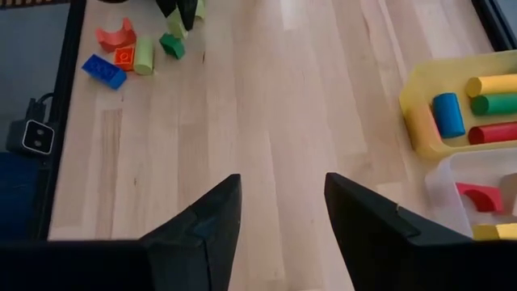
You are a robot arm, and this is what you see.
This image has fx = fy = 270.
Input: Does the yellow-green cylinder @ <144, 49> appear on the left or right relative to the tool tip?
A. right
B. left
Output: B
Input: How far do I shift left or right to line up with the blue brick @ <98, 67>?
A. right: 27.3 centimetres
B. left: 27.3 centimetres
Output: B
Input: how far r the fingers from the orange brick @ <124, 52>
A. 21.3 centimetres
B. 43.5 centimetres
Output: B
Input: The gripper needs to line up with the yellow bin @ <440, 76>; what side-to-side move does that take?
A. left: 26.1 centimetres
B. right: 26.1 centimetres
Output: B
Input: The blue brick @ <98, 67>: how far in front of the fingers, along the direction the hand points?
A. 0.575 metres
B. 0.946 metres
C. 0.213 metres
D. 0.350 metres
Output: D
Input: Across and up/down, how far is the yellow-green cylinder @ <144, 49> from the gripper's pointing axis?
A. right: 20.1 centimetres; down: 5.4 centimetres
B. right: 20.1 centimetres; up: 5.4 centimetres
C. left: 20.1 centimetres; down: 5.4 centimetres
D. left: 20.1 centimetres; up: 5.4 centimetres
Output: D
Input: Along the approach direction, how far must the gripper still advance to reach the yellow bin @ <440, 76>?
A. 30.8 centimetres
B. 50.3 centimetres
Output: A
